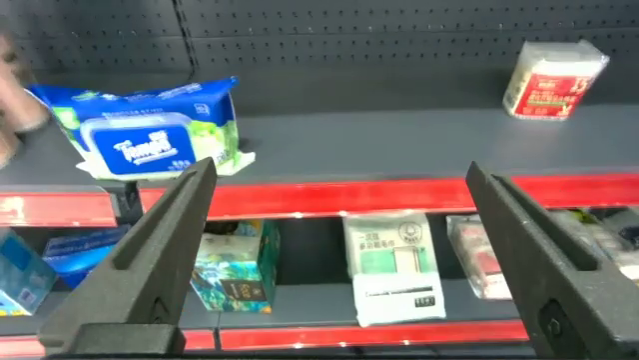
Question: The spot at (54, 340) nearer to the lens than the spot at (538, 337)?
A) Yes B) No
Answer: A

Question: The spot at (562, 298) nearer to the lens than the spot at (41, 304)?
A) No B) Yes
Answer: B

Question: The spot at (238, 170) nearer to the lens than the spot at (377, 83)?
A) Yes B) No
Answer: A

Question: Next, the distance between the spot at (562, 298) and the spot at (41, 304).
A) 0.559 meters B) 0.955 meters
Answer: B

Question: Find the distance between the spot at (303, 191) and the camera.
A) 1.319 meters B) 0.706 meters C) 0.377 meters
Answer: C

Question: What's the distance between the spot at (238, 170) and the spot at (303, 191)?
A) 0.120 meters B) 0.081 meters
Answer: B

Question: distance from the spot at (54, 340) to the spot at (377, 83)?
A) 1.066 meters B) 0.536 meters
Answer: B

